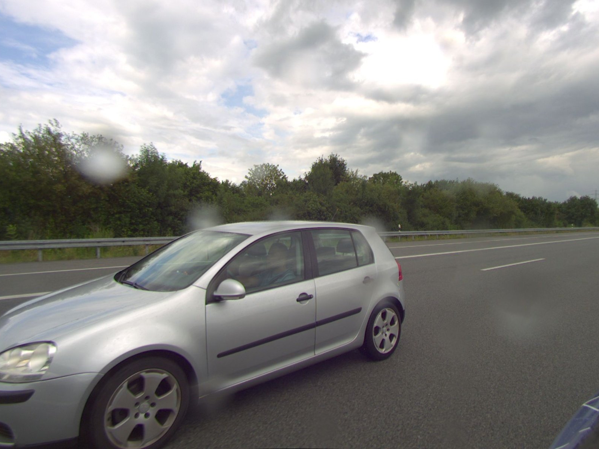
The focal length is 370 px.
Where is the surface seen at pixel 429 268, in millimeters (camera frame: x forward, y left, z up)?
(11629, -4046, -1326)

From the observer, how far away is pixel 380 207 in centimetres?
4219

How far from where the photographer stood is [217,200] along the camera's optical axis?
115 ft

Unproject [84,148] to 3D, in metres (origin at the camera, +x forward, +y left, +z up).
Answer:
(25.77, 15.03, 5.12)

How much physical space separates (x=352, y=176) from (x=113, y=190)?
89.3 ft

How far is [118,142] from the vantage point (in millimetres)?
24513

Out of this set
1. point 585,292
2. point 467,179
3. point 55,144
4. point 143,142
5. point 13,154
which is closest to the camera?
point 585,292

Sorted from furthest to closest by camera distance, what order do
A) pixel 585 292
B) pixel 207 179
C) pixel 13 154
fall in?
pixel 207 179, pixel 13 154, pixel 585 292

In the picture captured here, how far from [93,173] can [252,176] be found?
32.4 meters

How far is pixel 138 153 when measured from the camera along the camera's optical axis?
2635cm

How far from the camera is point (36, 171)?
72.1 feet

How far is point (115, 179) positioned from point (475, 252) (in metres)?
21.8

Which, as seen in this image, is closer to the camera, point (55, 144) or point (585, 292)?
point (585, 292)

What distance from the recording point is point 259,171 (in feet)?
177

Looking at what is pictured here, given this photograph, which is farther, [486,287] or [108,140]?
[108,140]

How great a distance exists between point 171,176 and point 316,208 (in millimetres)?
13411

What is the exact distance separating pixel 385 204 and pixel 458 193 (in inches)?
828

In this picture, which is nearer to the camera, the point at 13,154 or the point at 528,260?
the point at 528,260

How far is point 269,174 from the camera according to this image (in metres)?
59.6

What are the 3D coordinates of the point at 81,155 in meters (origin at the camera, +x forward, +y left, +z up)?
(22.40, 13.23, 4.02)

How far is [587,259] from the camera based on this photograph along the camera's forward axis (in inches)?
572

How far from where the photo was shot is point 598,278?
9.71 metres

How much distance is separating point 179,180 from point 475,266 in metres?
27.6
